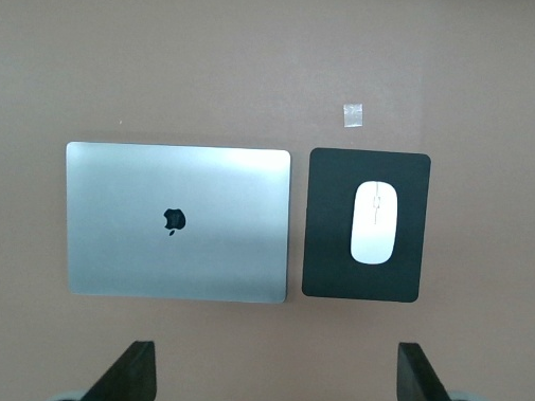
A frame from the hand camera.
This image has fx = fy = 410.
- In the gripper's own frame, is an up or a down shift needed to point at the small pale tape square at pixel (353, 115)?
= up
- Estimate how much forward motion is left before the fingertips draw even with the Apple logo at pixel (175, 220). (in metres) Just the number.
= 0.39
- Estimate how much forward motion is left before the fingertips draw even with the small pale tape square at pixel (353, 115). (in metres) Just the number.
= 0.40
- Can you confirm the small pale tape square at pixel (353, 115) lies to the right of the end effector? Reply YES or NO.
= YES
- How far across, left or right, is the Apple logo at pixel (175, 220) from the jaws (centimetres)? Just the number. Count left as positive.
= +16
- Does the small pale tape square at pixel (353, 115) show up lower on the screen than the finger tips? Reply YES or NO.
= NO
